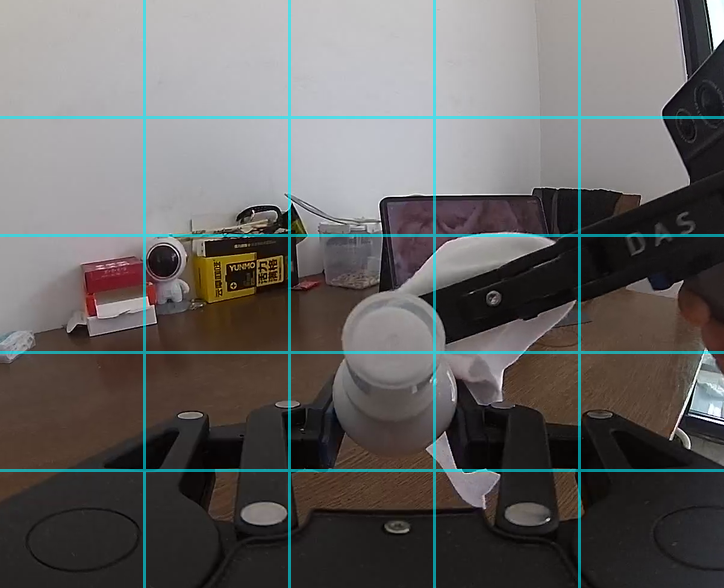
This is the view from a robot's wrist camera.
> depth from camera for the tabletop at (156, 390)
approximately 44.4 cm
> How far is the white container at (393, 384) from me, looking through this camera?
approximately 9.4 cm
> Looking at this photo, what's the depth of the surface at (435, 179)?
approximately 117.4 cm
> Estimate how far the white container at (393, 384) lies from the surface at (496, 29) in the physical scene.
approximately 148.0 cm
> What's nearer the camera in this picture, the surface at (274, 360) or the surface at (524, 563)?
the surface at (524, 563)
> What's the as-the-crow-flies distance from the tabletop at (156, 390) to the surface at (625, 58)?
approximately 160.3 cm
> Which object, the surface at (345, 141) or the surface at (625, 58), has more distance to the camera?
the surface at (625, 58)
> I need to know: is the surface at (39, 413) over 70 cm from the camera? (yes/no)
no
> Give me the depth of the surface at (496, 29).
approximately 121.9 cm
